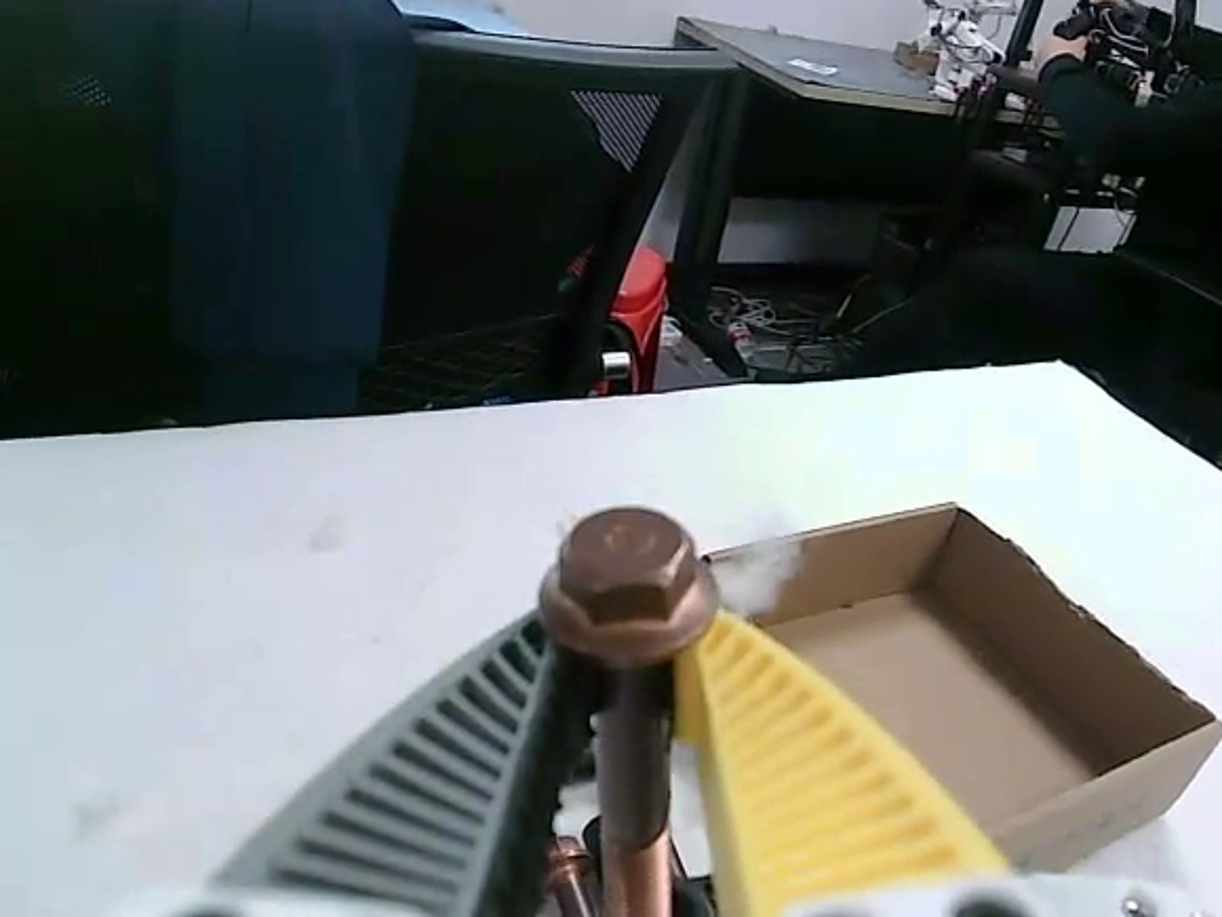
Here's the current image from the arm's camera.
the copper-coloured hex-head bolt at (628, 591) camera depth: 11.4 cm.
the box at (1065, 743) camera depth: 45.8 cm.
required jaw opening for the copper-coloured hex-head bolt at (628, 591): 2.0 cm.
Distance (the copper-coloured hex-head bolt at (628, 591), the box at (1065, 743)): 41.6 cm.
